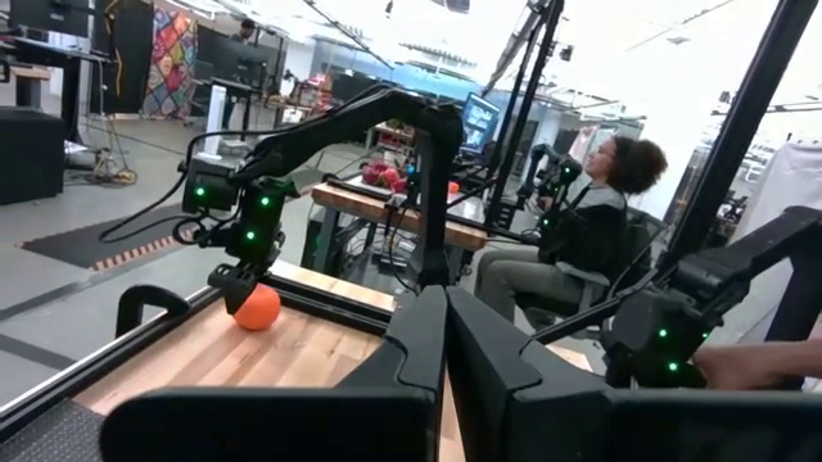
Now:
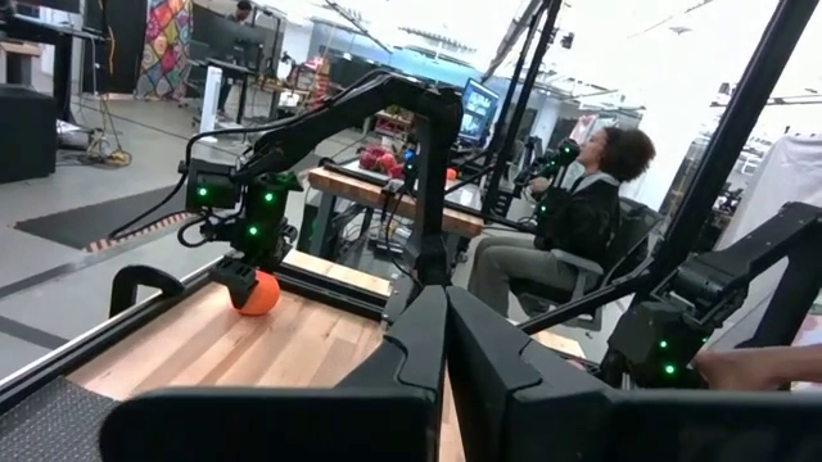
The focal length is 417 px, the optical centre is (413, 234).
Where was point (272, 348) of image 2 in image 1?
[278, 366]
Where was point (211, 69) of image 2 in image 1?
[215, 88]
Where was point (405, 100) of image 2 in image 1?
[406, 114]
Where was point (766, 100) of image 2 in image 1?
[766, 108]
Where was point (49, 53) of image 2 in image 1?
[58, 76]
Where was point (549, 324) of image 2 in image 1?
[556, 336]
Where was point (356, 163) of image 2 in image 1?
[359, 178]
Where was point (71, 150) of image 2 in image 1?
[78, 170]
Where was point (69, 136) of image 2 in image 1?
[77, 156]
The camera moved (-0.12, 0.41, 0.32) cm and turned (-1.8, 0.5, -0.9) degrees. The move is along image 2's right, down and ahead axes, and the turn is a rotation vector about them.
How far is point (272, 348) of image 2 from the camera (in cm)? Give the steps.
In image 1: (278, 366)
Lens distortion: small
With the camera's turn undone = (278, 366) rotated by (1.8, -0.5, 0.9) degrees = (273, 350)
Disparity in y = 350 − 348 = 2 px, too small to triangulate
Depth ≈ 60.4 cm
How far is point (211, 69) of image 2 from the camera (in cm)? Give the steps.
In image 1: (215, 88)
Lens distortion: small
With the camera's turn undone = (215, 88) rotated by (1.8, -0.5, 0.9) degrees = (211, 69)
Disparity in x = 211 − 211 = 0 px, too small to triangulate
Depth ≈ 480.9 cm
